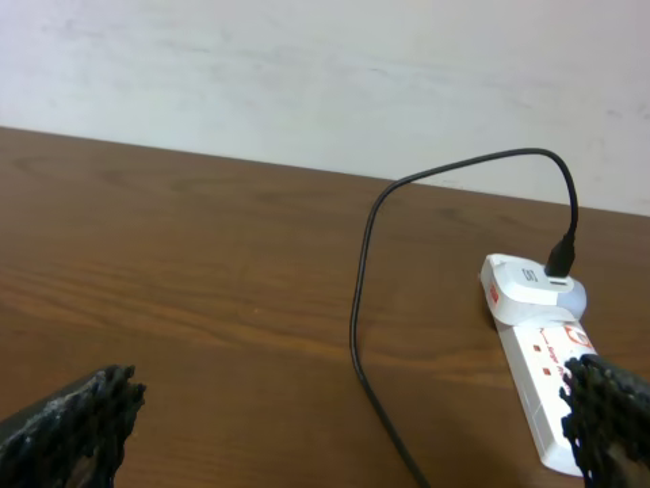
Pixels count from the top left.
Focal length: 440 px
What distance is the strip at (x=543, y=366) from the camera at, in centimetres?
29.7
distance from camera to the spot at pixel (x=145, y=130), in centimetres?
61.8
Let me know the depth of the spot at pixel (x=482, y=292). Use centimetres.
40.3
Can you tell how far the spot at pixel (x=481, y=454) is from the camera, in centimetres?
26.4
How much further away from here is the spot at pixel (x=133, y=27) than the spot at pixel (x=347, y=384), in centimetres?
24.9
how far between the strip at (x=543, y=366) and the spot at pixel (x=481, y=454)
Use centimetres.
7.8
Now find how far the spot at pixel (x=81, y=369) is from the spot at pixel (x=145, y=130). Use centimetres.
41.1
